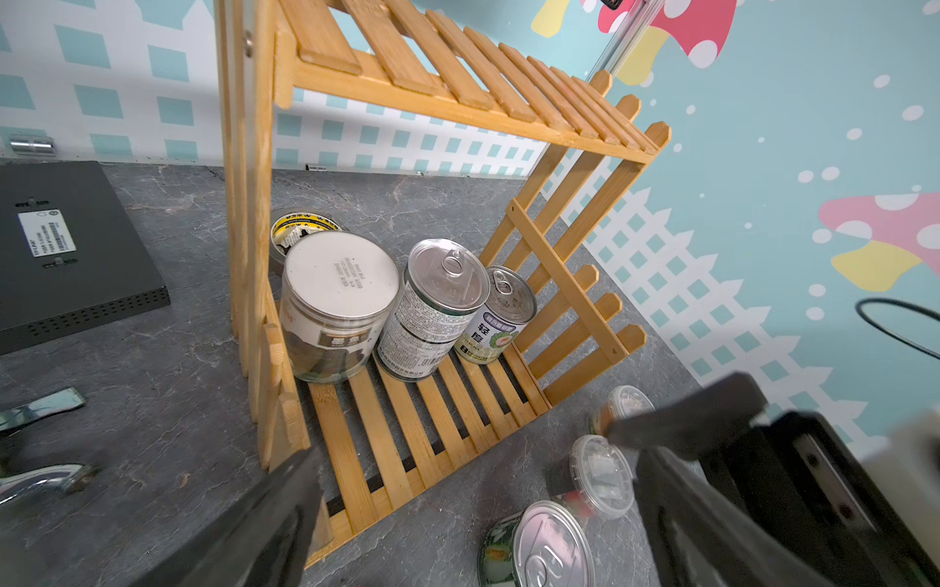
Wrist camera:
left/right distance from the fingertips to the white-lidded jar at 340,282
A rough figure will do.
Left 4 in.
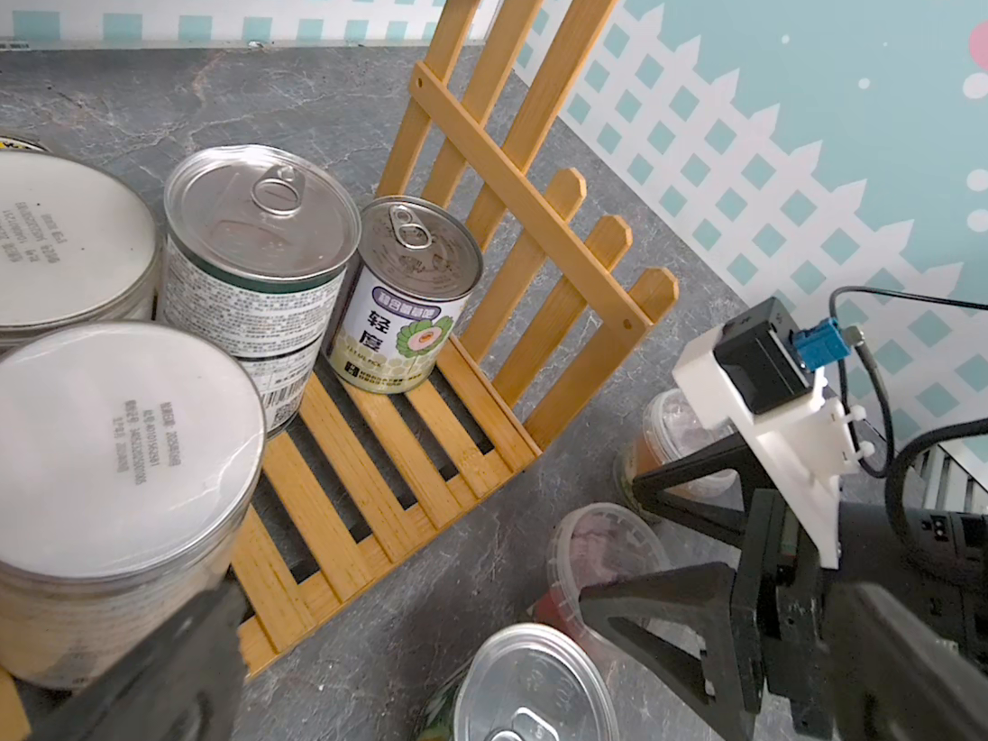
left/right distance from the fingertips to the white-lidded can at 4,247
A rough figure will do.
Left 7 in.
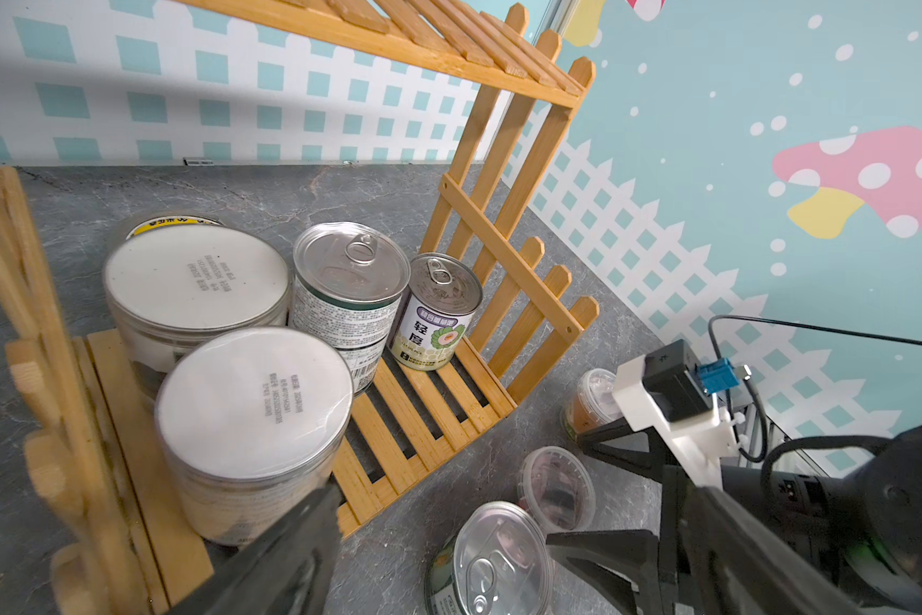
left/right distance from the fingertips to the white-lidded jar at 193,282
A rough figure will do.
Left 7 in.
